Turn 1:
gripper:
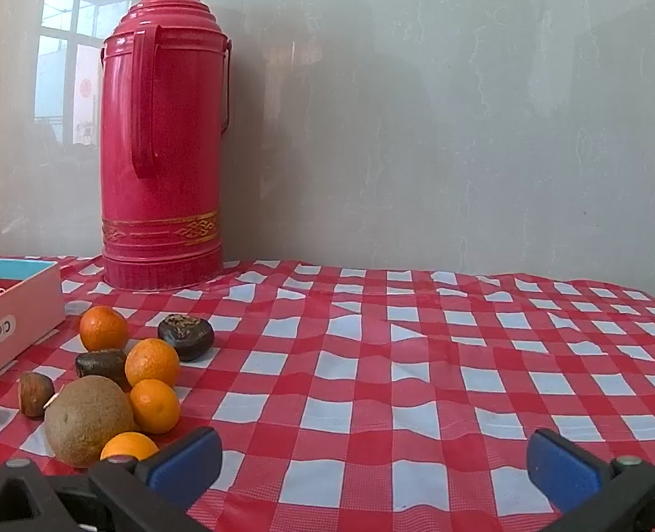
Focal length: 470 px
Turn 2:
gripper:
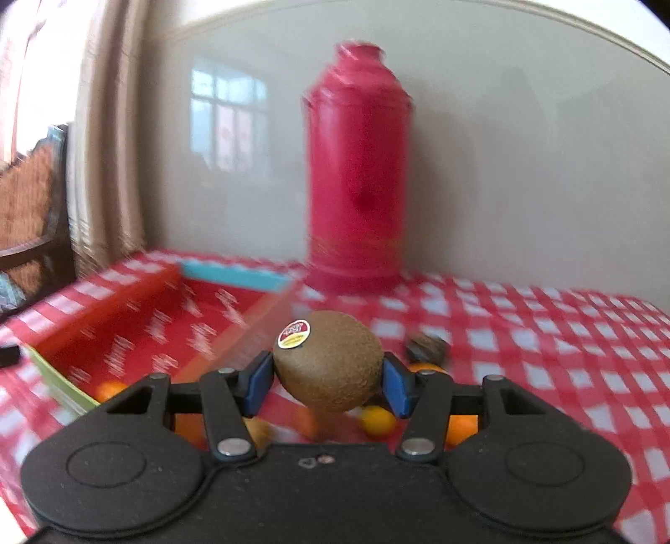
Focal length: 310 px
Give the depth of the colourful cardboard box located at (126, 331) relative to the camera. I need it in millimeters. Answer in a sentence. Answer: Its depth is about 299 mm.
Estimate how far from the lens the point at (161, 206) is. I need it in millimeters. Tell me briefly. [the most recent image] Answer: About 679 mm.
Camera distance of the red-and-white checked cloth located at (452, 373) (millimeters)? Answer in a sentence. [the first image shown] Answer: It's roughly 341 mm from the lens.
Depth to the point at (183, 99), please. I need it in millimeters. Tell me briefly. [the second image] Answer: Estimated at 570 mm.
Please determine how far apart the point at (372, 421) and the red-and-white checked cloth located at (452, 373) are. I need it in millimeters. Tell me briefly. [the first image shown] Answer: Close to 91 mm.
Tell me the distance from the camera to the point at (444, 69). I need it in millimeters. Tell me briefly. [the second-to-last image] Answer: Close to 562 mm.
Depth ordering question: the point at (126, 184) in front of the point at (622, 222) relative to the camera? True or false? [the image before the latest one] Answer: True.
